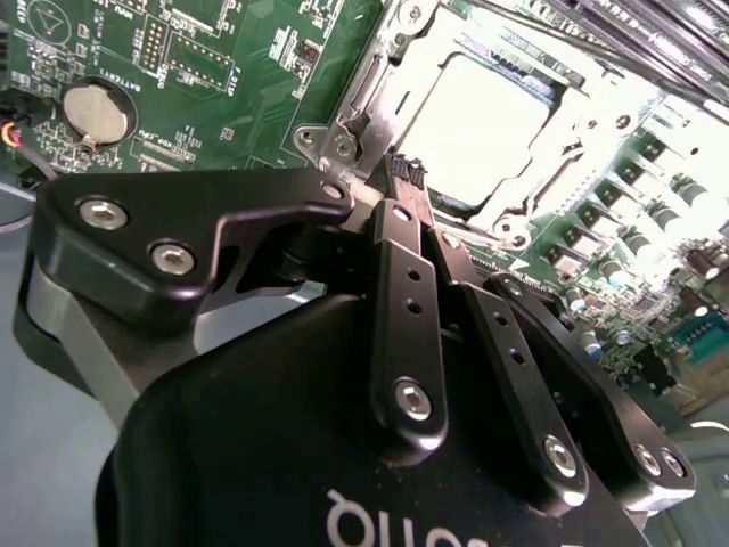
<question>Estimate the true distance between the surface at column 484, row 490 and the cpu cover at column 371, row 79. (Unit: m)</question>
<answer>0.119 m</answer>
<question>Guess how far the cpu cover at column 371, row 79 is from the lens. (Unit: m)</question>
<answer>0.141 m</answer>
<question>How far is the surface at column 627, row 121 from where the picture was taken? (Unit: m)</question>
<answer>0.155 m</answer>
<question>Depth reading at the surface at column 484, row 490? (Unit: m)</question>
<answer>0.069 m</answer>
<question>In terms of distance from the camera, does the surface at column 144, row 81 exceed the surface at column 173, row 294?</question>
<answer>yes</answer>
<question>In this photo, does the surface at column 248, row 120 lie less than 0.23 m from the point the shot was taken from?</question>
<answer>yes</answer>
